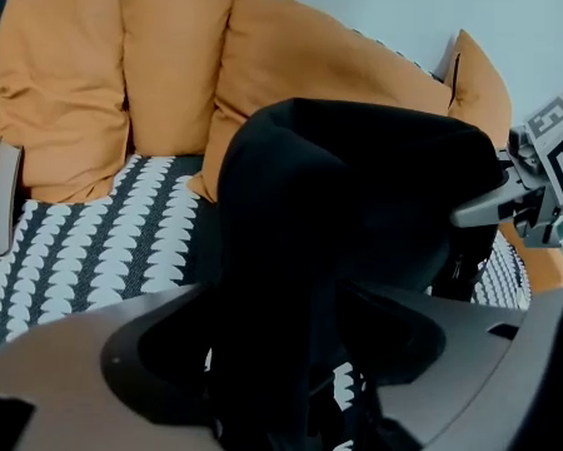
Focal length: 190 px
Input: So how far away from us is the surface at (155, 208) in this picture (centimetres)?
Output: 23.2 cm
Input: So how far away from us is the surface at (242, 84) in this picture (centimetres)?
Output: 21.8 cm
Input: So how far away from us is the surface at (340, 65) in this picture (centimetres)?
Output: 20.5 cm
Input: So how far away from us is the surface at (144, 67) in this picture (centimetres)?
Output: 17.7 cm
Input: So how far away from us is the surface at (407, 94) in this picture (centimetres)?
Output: 24.3 cm
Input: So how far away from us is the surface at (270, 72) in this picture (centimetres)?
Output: 20.7 cm
